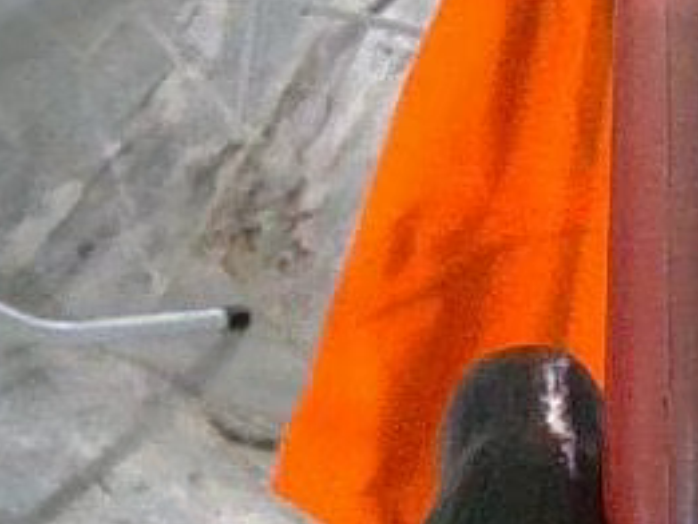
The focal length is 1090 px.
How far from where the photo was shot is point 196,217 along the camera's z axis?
4.341 ft

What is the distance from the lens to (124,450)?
3.552ft

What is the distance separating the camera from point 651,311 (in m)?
0.075

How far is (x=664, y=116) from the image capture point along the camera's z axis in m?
0.084

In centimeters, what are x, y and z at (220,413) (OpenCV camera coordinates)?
(-12.1, 14.9, 110.1)

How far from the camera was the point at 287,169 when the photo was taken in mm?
1371

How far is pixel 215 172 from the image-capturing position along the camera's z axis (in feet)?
4.541

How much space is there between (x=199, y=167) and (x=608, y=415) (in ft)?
4.390

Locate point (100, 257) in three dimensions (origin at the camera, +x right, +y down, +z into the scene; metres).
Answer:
(-0.269, -0.001, 1.289)

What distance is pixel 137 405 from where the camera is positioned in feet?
3.677

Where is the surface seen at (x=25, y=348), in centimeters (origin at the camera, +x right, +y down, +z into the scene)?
(-32.5, 9.2, 120.0)

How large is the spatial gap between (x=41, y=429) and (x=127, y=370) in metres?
0.098

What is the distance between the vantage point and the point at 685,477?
0.221ft

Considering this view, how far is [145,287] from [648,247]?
46.82 inches

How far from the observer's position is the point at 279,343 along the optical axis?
115.9 centimetres

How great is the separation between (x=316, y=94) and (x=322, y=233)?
27.9 centimetres

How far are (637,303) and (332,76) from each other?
57.57 inches
